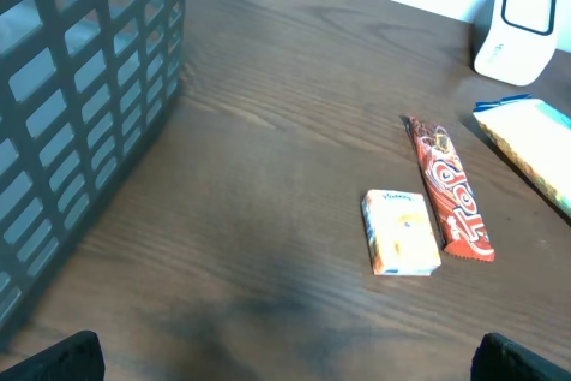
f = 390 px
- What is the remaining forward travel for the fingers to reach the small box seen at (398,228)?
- 0.225 meters ahead.
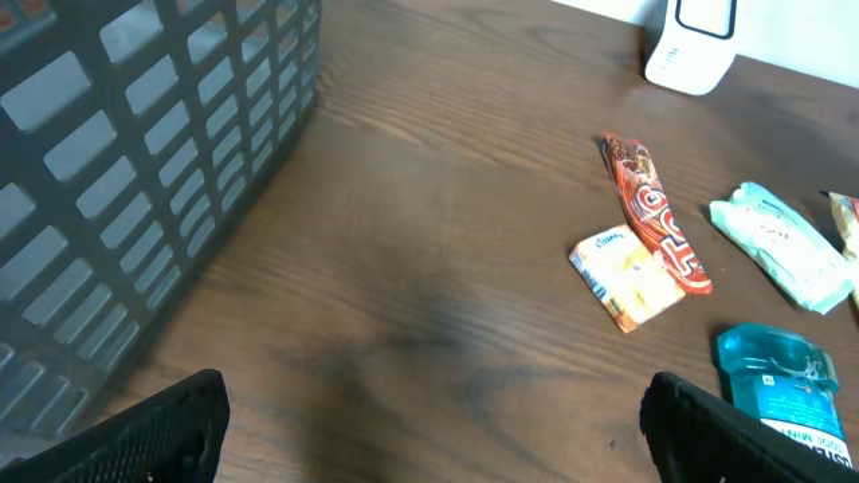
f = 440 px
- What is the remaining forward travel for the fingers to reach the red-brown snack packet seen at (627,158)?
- 0.333 meters ahead.
